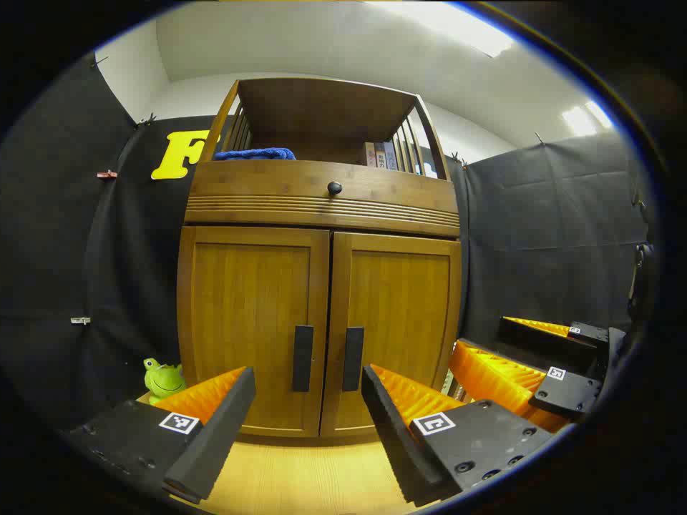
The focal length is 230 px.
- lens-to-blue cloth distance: 46.1 cm
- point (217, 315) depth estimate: 36.9 cm
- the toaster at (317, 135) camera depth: not in frame
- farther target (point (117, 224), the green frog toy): point (117, 224)
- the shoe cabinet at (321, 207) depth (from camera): 42.9 cm
